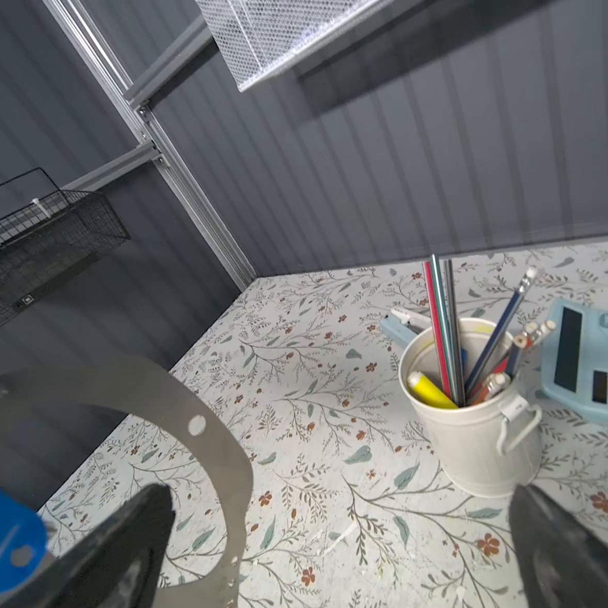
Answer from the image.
Where does the stapler at 400,328 sit laterally compared with the fingertips?
A) 85 millimeters left
B) 85 millimeters right
B
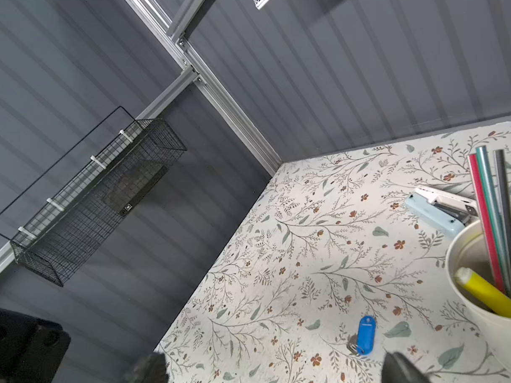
Where does the bright blue tag at 365,335 sit laterally compared with the fingertips?
A) 122 millimeters right
B) 122 millimeters left
A
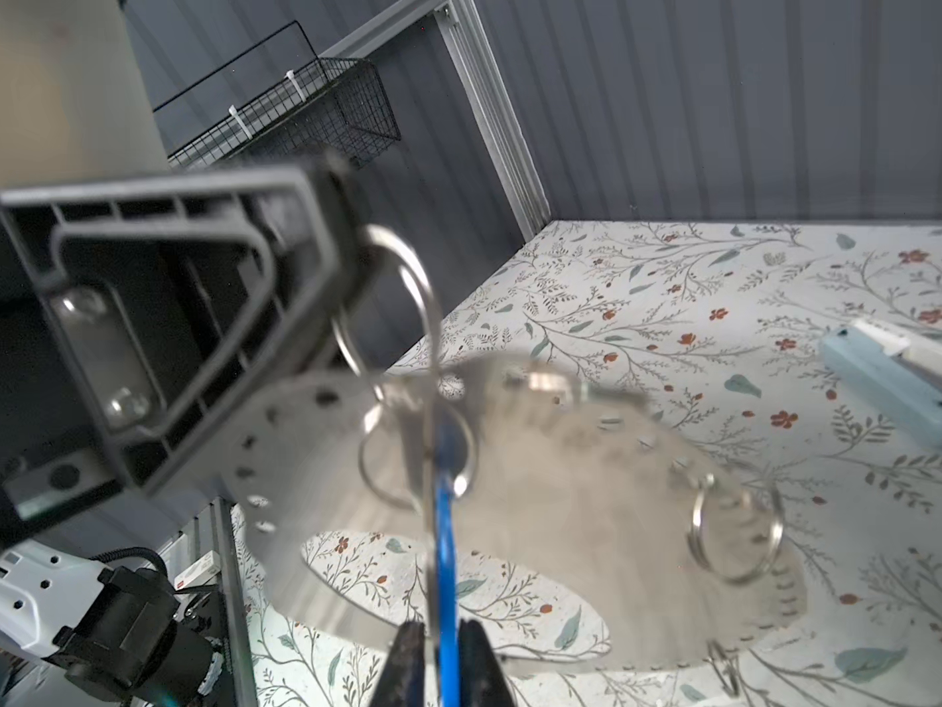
Where does the pale blue stapler at 917,386 sit laterally compared with the fingertips?
A) 306 millimeters left
B) 306 millimeters right
B
